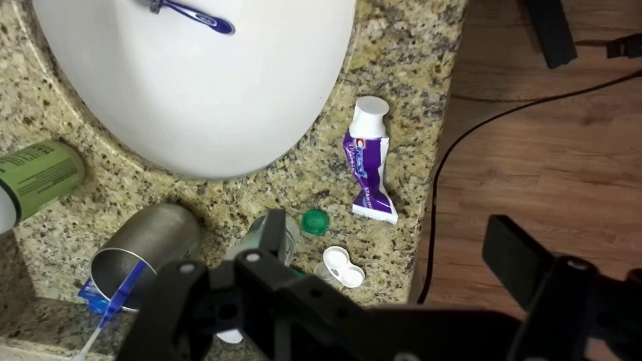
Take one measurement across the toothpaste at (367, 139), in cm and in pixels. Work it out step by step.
Real span ≈ 13.2 cm
Edges: (364, 96), (373, 218)
Span in the image = √((373 - 364)² + (218 - 96)²) = 122 px
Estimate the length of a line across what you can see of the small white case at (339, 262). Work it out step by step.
Real span ≈ 6.3 cm
Edges: (327, 248), (358, 286)
Span in the image = √((358 - 327)² + (286 - 248)²) = 49 px
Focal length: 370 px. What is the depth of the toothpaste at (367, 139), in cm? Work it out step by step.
Depth = focal length × real span / span in the image = 370 × 13.2 / 122 = 40.0 cm
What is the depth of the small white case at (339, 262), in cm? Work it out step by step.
Depth = focal length × real span / span in the image = 370 × 6.3 / 49 = 47.6 cm
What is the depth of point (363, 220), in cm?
42.8
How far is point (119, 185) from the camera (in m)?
0.479
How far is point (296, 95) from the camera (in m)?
0.386
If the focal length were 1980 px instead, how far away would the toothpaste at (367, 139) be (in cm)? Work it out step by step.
Depth = focal length × real span / span in the image = 1980 × 13.2 / 122 = 214.2 cm
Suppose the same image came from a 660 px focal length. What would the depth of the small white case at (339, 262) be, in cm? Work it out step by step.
Depth = focal length × real span / span in the image = 660 × 6.3 / 49 = 84.9 cm
